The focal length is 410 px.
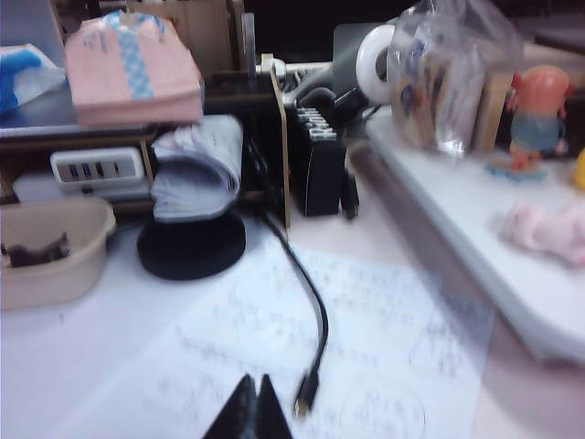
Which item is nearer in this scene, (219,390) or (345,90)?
(219,390)

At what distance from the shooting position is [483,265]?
0.291 metres

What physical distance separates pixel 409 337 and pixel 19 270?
29.5 cm

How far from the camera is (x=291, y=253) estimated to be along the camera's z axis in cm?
39.8

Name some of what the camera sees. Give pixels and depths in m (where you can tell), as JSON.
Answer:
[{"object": "paper sheet", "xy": [366, 367], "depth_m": 0.284}, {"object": "black cable", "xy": [324, 330]}, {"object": "flat black doll", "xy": [37, 251], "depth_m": 0.382}, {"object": "raised shelf", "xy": [475, 230], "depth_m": 0.322}]

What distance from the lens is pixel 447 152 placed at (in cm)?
44.1

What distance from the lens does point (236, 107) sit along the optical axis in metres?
0.457

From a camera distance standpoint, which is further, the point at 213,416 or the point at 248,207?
the point at 248,207

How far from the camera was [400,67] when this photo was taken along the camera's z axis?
17.59 inches

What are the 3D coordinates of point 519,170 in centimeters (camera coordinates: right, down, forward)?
(21.5, -4.6, 40.5)

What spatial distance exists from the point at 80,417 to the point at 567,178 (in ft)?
1.462

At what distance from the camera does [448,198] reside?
371 millimetres

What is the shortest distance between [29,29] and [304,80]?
0.358 metres

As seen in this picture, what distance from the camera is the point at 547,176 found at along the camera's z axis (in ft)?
1.320

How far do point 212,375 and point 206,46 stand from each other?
0.424 m

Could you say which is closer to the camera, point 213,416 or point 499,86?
point 213,416

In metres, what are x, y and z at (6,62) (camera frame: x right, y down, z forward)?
(-0.271, -0.145, 0.386)

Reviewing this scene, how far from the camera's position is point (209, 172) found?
391 millimetres
